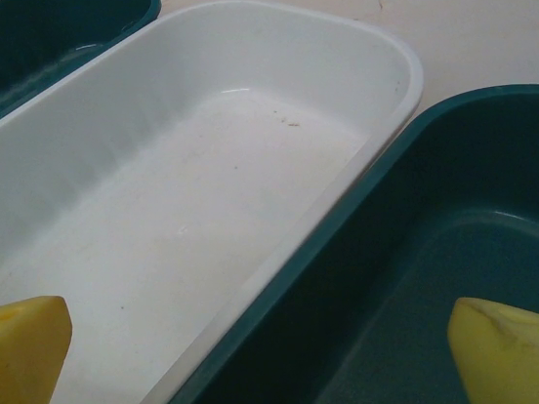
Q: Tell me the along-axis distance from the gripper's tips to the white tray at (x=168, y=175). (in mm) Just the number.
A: 140
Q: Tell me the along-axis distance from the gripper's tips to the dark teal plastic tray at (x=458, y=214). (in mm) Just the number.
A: 84
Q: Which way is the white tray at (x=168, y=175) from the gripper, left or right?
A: left
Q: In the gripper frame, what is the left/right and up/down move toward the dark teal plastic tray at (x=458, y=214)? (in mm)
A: 93 to the right / 22 down
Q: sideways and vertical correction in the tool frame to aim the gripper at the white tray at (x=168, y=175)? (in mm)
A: 54 to the left / 29 down
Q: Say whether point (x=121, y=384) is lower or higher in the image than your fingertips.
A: lower
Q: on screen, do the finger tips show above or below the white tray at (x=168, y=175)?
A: below
